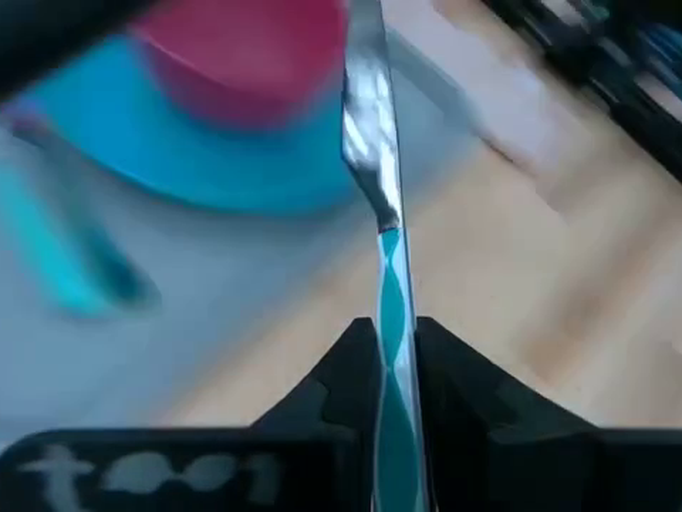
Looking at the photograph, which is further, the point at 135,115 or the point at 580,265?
the point at 580,265

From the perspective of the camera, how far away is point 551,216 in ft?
1.33

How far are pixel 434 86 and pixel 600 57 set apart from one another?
245mm

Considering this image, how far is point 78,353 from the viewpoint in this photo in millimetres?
232

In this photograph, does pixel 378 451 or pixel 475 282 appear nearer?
pixel 378 451

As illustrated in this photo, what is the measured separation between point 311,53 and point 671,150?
450mm

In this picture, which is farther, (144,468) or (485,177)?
(485,177)

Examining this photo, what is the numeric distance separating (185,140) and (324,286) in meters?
0.14

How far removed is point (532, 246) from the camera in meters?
0.38

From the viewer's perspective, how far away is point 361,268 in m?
0.31

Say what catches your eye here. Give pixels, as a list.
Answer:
- metal blade [368, 114]

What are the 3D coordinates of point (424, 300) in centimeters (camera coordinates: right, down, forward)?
(5.8, 3.1, 31.6)

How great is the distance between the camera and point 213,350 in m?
0.26

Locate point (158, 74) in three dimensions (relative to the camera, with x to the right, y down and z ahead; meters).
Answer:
(-0.105, -0.104, 0.267)

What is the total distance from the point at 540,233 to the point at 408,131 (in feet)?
0.47

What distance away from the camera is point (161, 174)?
28.9cm

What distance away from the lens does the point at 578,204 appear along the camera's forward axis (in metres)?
0.43

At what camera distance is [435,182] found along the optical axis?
14.93 inches
